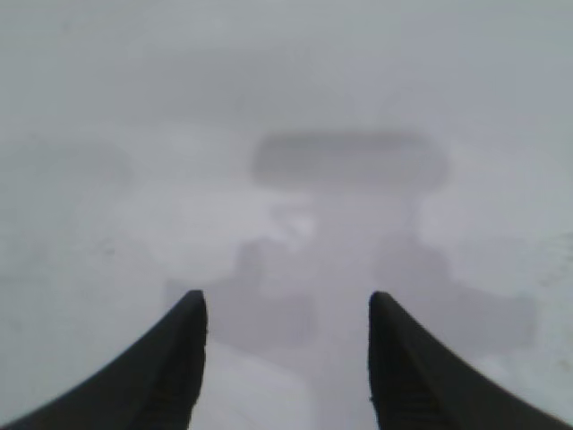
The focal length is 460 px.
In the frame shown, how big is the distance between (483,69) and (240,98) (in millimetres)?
103

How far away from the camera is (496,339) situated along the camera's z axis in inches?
7.43

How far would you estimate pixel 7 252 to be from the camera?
22.0 cm

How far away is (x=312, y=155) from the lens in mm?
199

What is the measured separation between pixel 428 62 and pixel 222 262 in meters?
0.123

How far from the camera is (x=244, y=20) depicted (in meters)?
0.205

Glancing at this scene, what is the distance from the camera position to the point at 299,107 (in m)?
0.200

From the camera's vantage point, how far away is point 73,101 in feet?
0.711

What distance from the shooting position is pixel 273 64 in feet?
0.664

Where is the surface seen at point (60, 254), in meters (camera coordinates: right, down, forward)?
(-0.107, 0.023, 0.216)

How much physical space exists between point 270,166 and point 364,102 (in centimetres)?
4.9

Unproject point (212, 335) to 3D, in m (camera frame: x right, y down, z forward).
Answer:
(-0.034, 0.058, 0.205)

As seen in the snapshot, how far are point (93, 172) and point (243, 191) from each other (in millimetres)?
72

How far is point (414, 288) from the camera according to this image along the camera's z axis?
19.3 centimetres

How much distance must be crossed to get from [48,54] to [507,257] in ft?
0.737

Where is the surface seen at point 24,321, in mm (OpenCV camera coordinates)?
(-125, 55, 219)

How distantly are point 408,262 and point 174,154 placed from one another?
114 millimetres

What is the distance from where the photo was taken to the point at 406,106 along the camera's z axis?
0.195 meters
